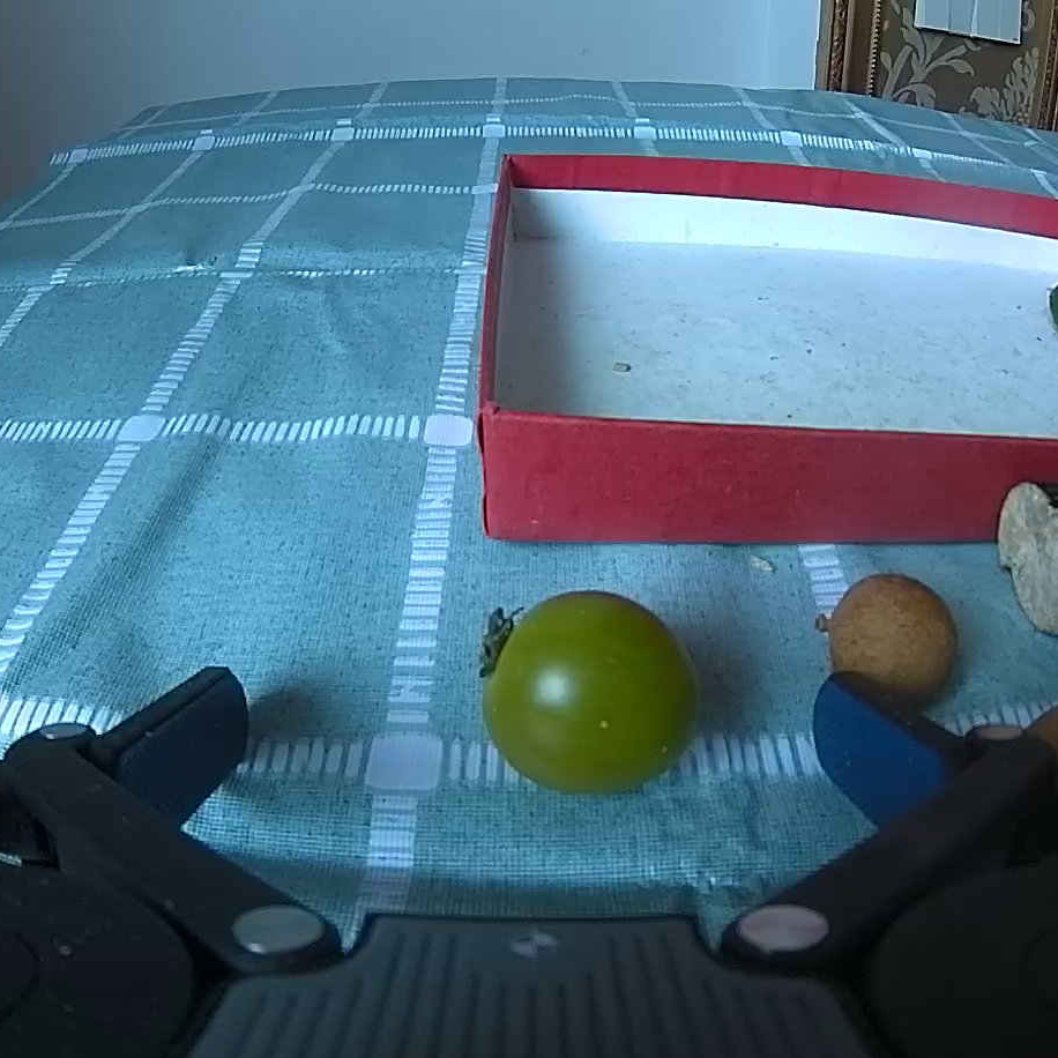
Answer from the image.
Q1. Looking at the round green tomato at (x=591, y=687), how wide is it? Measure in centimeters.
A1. Best guess: 3.4cm.

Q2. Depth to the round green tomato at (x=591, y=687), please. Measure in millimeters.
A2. It's 126mm away.

